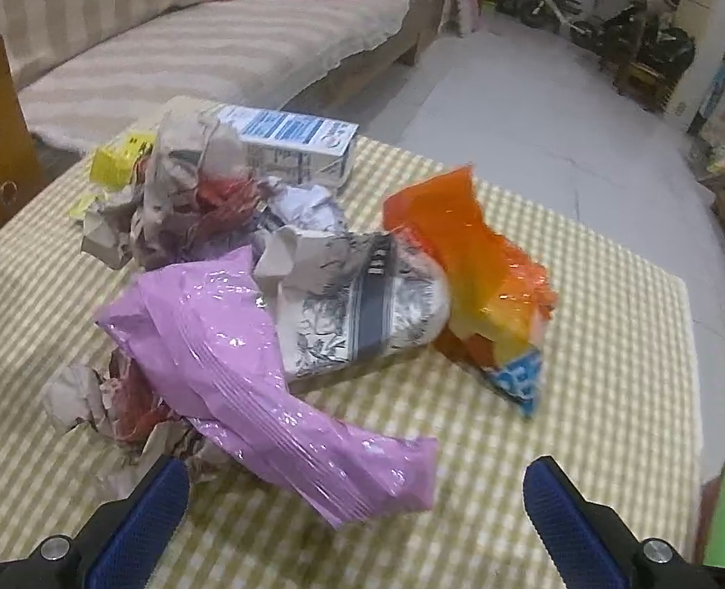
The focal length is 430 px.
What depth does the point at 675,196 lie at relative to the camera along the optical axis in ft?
4.740

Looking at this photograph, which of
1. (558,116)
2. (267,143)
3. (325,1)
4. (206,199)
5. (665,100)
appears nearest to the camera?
(206,199)

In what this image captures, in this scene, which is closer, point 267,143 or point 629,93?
point 267,143

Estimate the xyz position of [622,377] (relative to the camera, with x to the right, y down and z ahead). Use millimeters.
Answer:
(167, 48, 233)

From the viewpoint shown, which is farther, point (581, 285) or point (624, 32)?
point (624, 32)

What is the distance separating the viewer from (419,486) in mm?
136

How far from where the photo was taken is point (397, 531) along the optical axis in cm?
16.4

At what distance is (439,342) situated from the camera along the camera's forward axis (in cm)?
22.4

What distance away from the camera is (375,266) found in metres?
0.190

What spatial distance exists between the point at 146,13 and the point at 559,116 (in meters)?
1.674

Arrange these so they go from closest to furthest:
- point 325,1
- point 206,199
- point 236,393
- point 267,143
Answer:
point 236,393
point 206,199
point 267,143
point 325,1

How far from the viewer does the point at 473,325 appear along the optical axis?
19.4cm

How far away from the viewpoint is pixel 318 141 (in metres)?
0.280

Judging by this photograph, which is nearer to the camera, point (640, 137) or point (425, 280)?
point (425, 280)

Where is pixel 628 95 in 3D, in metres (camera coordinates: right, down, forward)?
(1.856, -1.467, 2.352)

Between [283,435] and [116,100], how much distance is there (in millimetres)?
618

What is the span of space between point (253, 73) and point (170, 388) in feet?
2.044

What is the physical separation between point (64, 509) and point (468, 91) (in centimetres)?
189.8

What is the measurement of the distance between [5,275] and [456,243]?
29.4cm

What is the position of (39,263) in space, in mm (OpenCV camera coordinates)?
(-220, -28, 231)

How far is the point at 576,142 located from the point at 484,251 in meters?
1.693

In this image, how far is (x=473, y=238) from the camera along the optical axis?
0.187 m

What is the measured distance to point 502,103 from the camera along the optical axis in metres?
1.642
